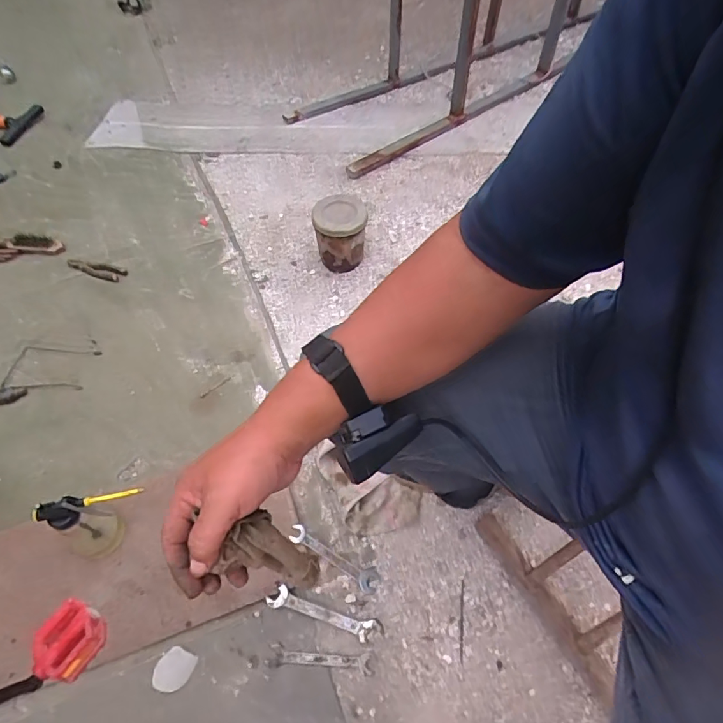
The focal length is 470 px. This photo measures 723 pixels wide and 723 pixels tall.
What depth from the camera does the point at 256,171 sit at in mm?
1379

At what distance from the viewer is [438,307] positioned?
34.8cm

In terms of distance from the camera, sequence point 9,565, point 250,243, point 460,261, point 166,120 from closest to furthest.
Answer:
point 460,261 → point 9,565 → point 250,243 → point 166,120

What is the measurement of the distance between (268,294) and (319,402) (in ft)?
2.696

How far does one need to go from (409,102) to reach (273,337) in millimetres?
931

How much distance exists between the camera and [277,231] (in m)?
1.248

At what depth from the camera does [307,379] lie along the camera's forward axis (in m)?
0.359

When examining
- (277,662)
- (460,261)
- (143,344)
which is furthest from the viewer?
(143,344)

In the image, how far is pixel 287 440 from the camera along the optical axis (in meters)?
0.351

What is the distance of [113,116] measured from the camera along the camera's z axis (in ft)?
5.306

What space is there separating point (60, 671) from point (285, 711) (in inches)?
11.46

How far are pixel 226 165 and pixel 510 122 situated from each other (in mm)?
856

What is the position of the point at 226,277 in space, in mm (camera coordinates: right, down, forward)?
(-329, -206, 1144)

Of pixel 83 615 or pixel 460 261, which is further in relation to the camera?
pixel 83 615

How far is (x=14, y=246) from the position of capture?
1.217 meters

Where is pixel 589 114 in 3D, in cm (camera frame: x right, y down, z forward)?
(11.4, -12.3, 23.4)

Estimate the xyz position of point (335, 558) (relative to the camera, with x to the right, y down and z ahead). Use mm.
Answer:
(-41, 313, 744)

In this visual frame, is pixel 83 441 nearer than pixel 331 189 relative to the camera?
Yes

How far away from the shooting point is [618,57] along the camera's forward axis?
0.217m

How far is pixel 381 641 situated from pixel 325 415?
50.1 centimetres

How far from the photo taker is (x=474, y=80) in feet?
4.638

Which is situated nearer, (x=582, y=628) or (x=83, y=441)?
(x=582, y=628)

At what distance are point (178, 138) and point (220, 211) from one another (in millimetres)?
423
